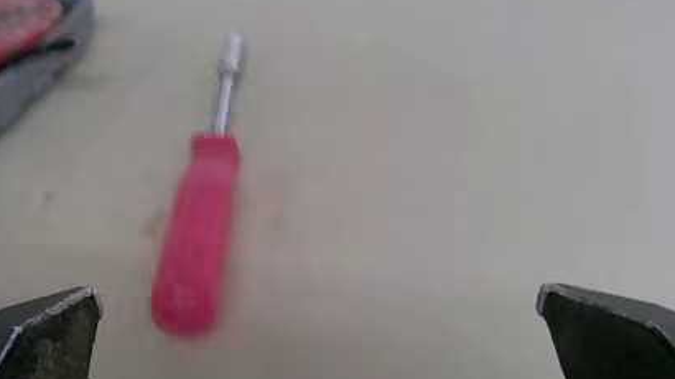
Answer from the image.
[request] For my lab report, what is the width of the smooth pink tool handle located at 185,295? Measure in centimetres. Format: JSON
[reply] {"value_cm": 2.1}
[request] what is distance of the smooth pink tool handle located at 185,295 to the camera
Measure in centimetres. Format: JSON
[reply] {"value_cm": 19.6}
